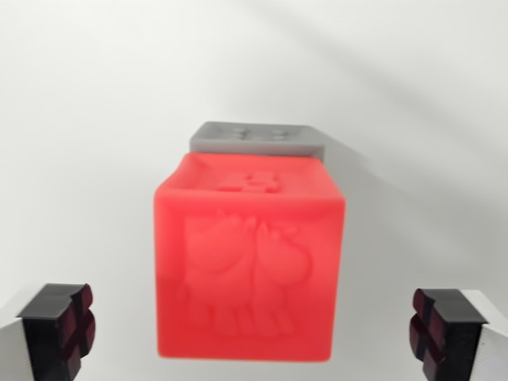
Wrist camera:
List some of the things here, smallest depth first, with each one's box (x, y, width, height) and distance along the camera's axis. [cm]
- red rubber block: [155, 153, 189, 208]; 11.4 cm
- gray rubber block: [190, 121, 137, 40]; 16.6 cm

